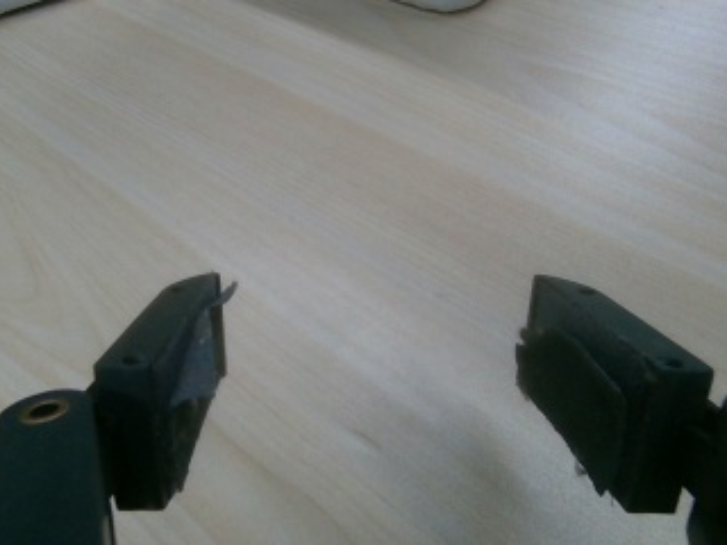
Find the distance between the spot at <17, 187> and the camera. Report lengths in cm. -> 18.9 centimetres
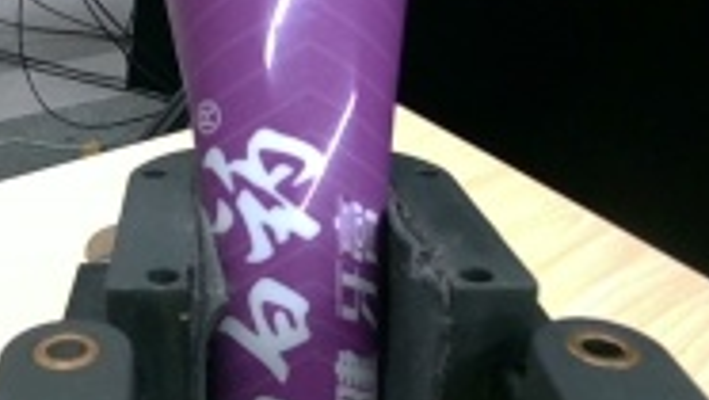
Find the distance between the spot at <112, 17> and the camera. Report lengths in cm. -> 185.3 centimetres
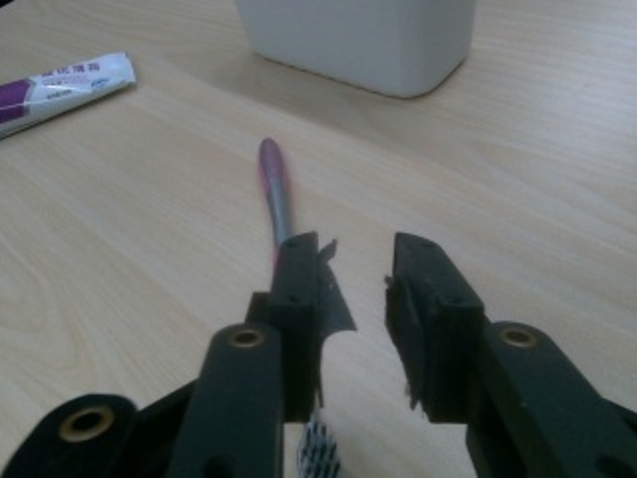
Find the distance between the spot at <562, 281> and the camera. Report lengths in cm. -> 16.4 centimetres
